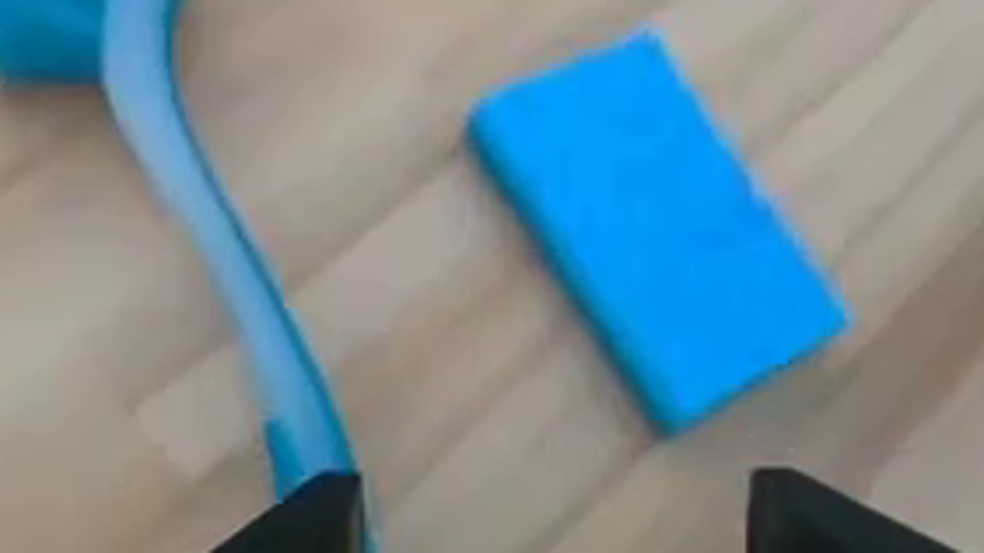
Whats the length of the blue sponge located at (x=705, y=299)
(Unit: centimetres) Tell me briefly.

Physically, the blue sponge located at (x=705, y=299) is about 10.2 cm in length.

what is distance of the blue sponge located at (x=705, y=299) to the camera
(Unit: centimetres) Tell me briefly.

The z-distance from the camera to the blue sponge located at (x=705, y=299) is 30.4 cm.

